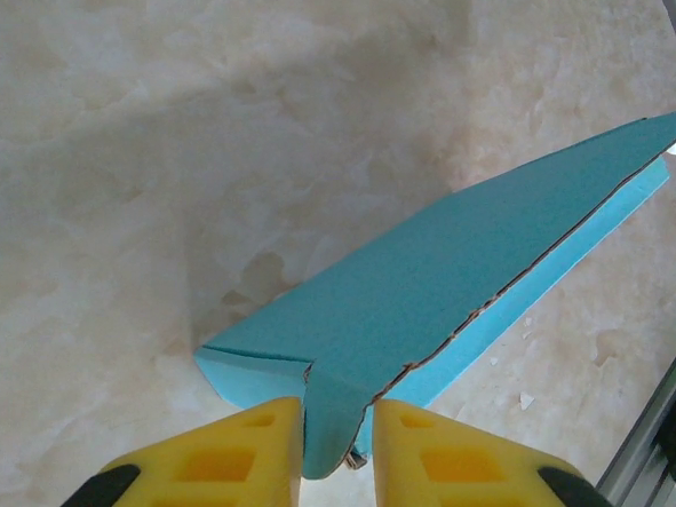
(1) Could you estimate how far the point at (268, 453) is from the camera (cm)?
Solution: Roughly 6.8 cm.
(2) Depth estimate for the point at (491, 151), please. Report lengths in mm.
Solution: 341 mm from the camera.
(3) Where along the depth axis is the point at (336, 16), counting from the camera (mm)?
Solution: Roughly 286 mm.
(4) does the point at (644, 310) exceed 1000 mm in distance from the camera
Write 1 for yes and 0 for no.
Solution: 0
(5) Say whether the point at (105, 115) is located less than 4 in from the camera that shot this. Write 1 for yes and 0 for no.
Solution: 0
